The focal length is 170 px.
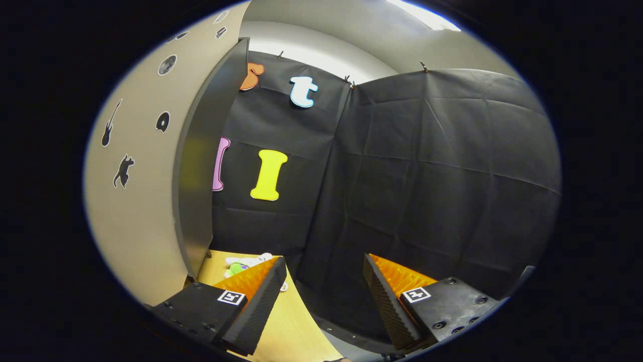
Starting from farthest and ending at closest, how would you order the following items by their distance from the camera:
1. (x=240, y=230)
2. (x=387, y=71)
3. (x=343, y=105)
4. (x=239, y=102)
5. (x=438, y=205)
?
(x=387, y=71) → (x=343, y=105) → (x=240, y=230) → (x=239, y=102) → (x=438, y=205)

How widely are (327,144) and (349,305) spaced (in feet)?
3.468

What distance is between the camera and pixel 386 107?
0.666 m

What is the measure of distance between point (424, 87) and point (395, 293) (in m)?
0.833

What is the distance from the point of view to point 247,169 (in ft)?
2.420

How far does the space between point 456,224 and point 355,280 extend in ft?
1.771

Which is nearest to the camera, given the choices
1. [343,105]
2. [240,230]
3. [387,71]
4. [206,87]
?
[206,87]

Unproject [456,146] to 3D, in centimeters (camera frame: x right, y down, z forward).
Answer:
(47.5, -15.4, 41.1)

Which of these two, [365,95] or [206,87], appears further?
[365,95]

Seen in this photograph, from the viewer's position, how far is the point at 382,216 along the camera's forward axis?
62.1cm

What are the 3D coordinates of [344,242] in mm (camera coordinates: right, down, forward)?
(110, 322, 750)

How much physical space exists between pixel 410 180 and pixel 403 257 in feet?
1.108

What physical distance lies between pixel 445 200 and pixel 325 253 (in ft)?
2.260

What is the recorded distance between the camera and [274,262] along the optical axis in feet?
0.432

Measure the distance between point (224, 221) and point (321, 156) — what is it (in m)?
0.685

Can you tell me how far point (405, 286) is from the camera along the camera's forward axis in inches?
2.97

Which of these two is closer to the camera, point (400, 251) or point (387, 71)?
point (400, 251)

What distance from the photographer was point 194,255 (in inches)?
12.04

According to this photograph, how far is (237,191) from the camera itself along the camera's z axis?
0.731m

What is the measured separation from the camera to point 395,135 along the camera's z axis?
0.623 m

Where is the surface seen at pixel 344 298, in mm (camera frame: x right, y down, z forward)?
(118, 708, 673)

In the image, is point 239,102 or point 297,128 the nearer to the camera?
point 239,102

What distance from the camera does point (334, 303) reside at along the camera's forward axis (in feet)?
2.358
